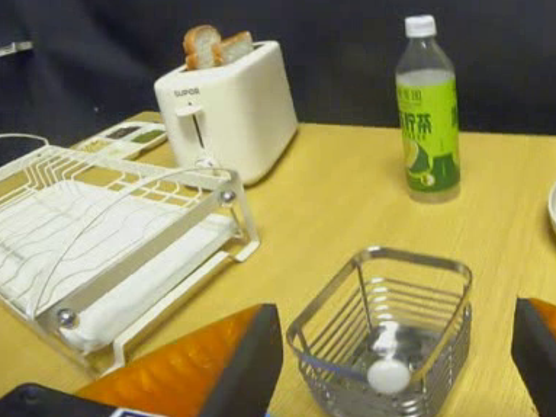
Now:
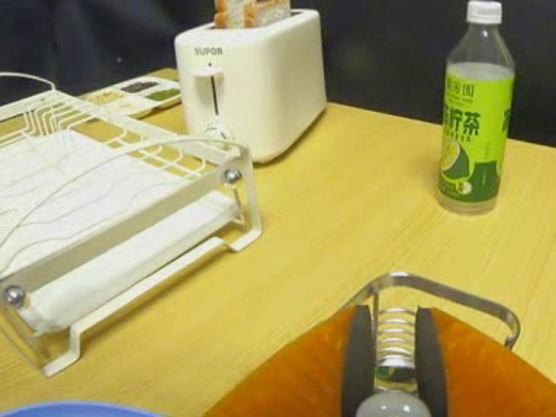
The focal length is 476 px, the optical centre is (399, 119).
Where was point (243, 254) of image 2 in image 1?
[247, 263]
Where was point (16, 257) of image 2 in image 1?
[57, 289]
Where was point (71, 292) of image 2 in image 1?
[107, 314]
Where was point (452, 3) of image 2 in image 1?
[395, 18]
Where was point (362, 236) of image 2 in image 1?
[348, 233]
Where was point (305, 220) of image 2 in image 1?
[297, 226]
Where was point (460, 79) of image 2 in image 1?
[409, 86]
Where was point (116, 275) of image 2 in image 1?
[144, 293]
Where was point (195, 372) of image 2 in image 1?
hidden
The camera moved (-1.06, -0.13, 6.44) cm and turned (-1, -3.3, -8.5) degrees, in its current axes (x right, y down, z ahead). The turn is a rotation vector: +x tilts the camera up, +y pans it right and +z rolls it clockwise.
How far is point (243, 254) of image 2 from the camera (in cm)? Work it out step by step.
Same point in image 1: (247, 263)
Lens distortion: too large to triangulate
Depth by eye: about 37.5 cm
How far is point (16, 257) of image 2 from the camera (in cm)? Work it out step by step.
Same point in image 1: (57, 289)
Lens distortion: too large to triangulate
Depth by eye: about 29.8 cm
